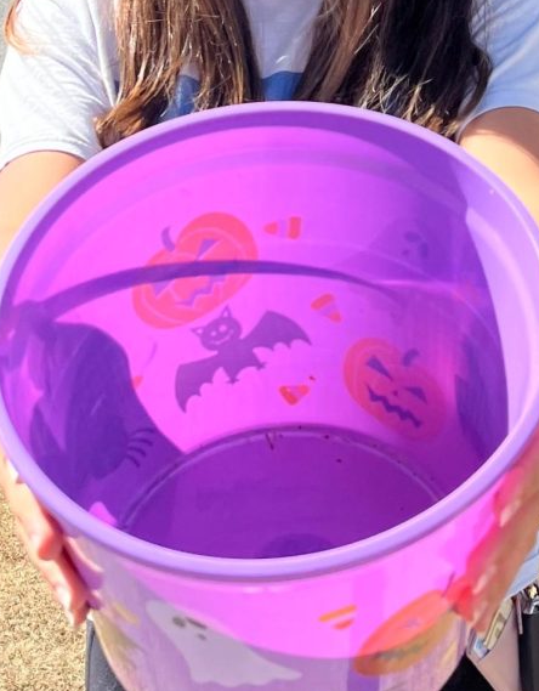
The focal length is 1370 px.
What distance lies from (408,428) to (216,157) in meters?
0.40

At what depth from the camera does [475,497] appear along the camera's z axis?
110 centimetres

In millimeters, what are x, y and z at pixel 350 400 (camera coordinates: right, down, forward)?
(95, 63, 1622)

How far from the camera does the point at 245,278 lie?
1.55m

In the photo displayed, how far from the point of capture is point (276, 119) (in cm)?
138

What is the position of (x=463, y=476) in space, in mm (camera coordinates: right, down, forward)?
(216, 145, 1552)

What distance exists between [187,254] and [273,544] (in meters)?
0.35

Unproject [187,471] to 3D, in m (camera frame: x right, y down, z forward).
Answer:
(-0.09, 0.14, 1.61)

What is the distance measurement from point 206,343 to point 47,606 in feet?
6.01

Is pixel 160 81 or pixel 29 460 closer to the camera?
pixel 29 460

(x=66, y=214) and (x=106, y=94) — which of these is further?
(x=106, y=94)

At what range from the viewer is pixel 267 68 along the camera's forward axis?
164cm

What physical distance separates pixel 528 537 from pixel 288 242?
43 centimetres

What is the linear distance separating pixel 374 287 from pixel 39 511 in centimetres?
49

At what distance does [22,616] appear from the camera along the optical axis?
3229 millimetres

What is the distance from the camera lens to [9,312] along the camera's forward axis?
1286 mm

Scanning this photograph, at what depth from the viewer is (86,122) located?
5.12 feet

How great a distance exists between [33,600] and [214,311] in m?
1.90

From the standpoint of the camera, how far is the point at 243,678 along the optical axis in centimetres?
124

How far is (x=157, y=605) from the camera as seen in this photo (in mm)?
1173

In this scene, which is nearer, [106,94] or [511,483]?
[511,483]
